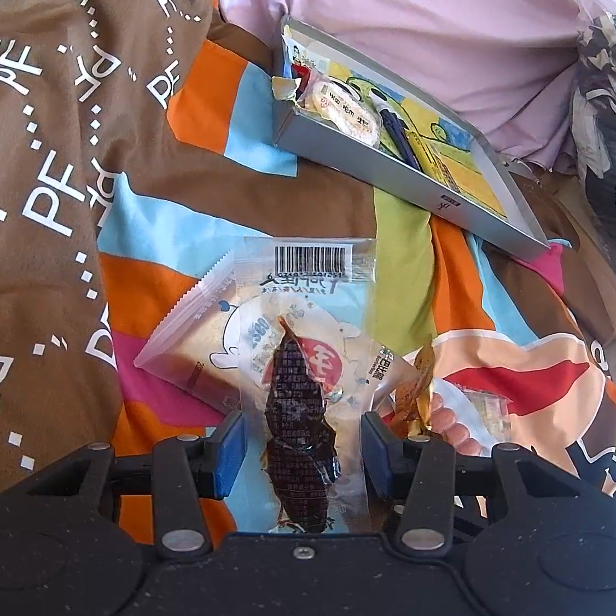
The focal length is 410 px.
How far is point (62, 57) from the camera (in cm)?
14.3
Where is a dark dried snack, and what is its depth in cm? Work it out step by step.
Location: (300, 412)
Edge pixels: (269, 432), (333, 429)
Apparent size = √((333 − 269)² + (432 − 429)²) = 64 px
Real size ≈ 2.2 cm
Distance = focal length × real size / apparent size = 410 × 2.2 / 64 = 14.1 cm
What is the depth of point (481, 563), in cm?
5.2
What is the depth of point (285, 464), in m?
0.138
